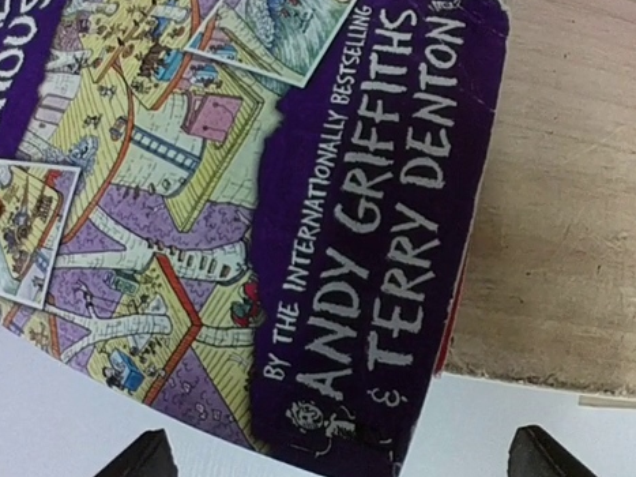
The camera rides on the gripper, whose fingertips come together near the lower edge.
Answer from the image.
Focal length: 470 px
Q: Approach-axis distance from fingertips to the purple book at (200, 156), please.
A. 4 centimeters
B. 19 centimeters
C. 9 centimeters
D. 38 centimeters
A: A
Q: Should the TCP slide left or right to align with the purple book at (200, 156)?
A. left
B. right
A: A
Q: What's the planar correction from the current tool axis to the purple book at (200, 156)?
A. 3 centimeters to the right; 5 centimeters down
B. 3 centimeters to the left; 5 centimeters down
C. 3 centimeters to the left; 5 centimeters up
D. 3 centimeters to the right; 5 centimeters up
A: C
